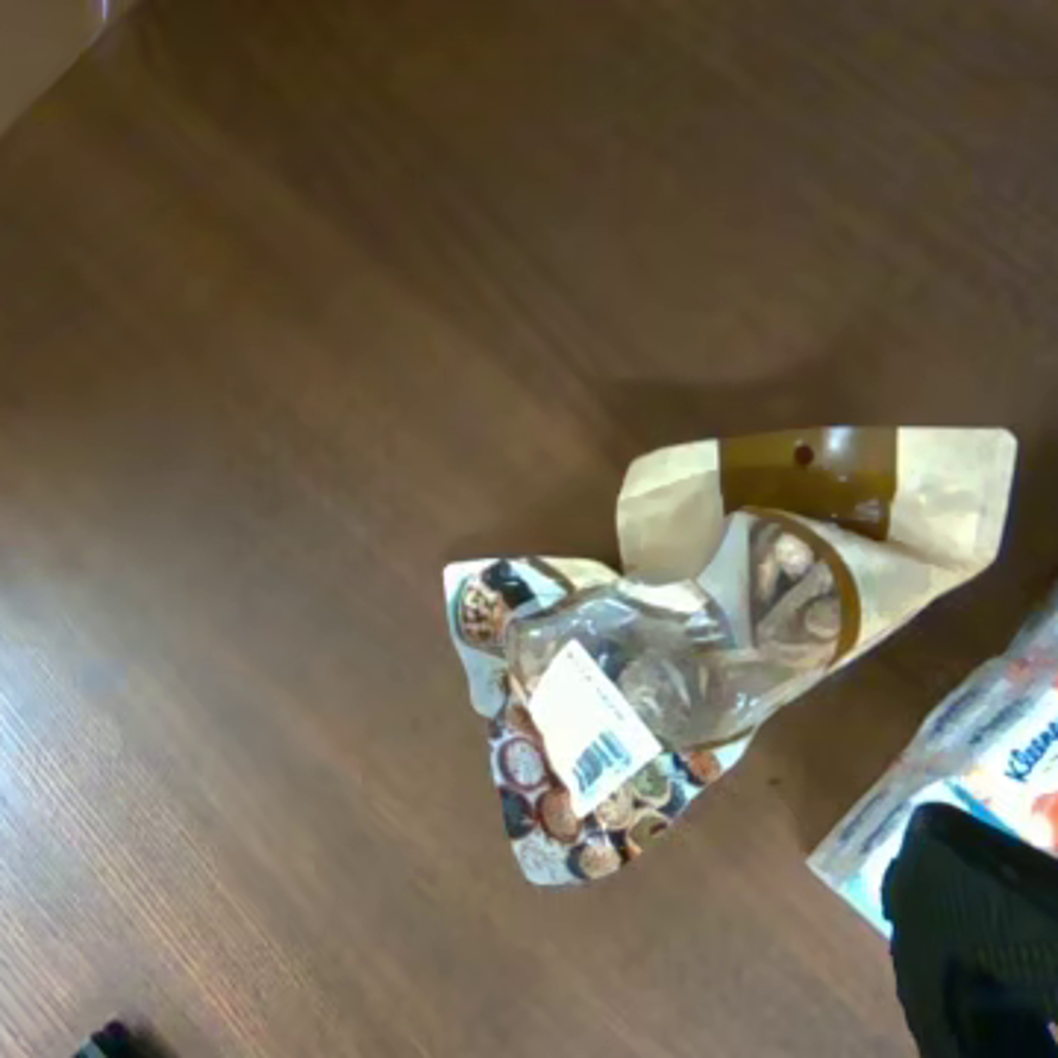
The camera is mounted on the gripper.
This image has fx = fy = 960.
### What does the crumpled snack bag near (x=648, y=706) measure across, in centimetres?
around 10.5 cm

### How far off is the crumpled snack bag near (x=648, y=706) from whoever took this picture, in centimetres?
around 32.8 cm

